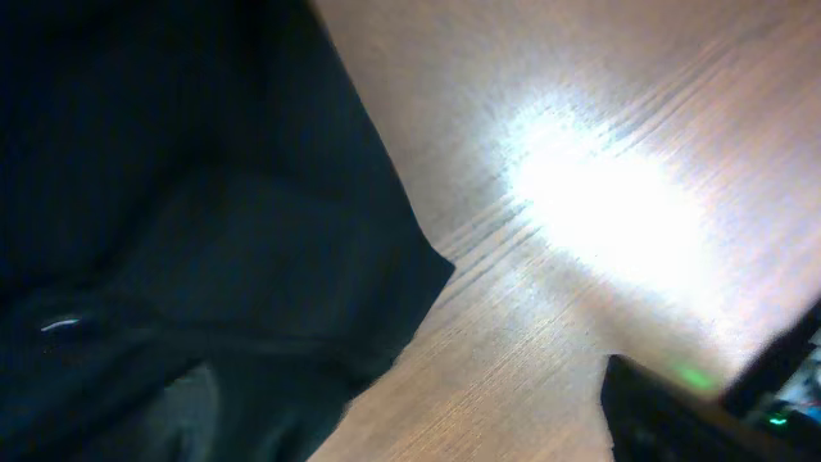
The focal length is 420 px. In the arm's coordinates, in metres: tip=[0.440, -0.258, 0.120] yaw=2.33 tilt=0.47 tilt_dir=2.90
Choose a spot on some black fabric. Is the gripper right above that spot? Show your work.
Black fabric: at (218, 245)
Spot straight below the gripper: (312, 254)
Error right in the image ≈ -0.041 m
Error up in the image ≈ 0.009 m
Image right, in the arm's axes = (cos(yaw), sin(yaw)) = (cos(2.33), sin(2.33)) = (-0.688, 0.725)
Image up, in the arm's axes = (-sin(yaw), cos(yaw)) = (-0.725, -0.688)
Move = error right × image right + error up × image up = -0.041 × (-0.688, 0.725) + 0.009 × (-0.725, -0.688) = (0.022, -0.036) m
Goal = tip + move = (0.440, -0.258) + (0.022, -0.036) = (0.462, -0.294) m
Length of the move = √(0.022² + (-0.036)²) = 0.042 m
Lined up (within 0.02 m)? 0.042 ≥ 0.02, so no
